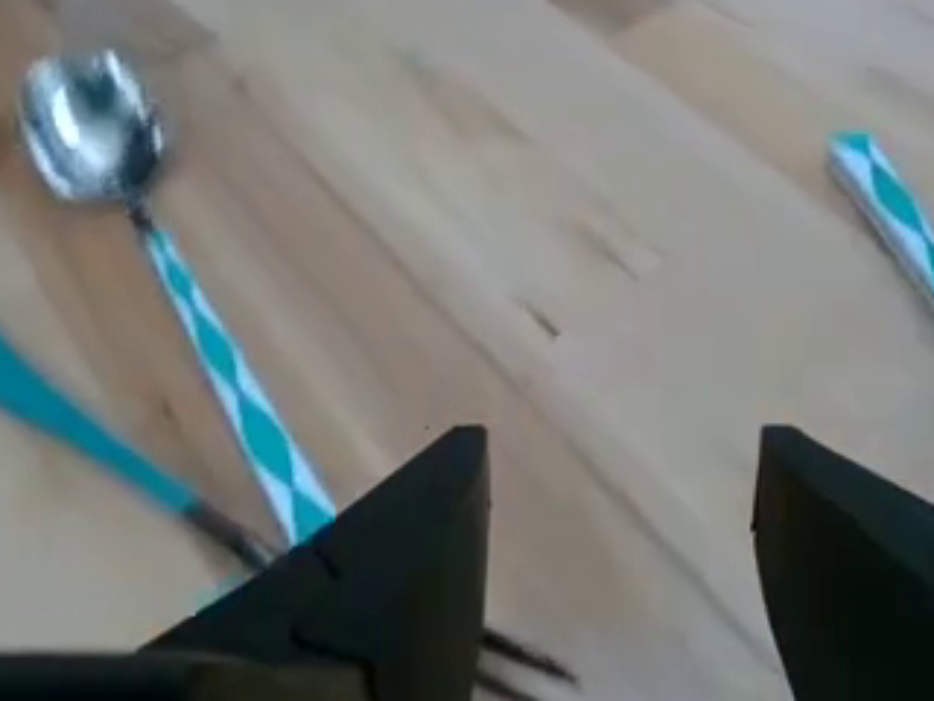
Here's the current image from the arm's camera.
Measured at the fingertips, my distance to the striped handle at (159, 255) is 17.7 centimetres.
The side of the gripper that the fork at (89, 424) is on is the left.
The remaining forward travel before the fingers are even with the fork at (89, 424) is 9.7 centimetres.
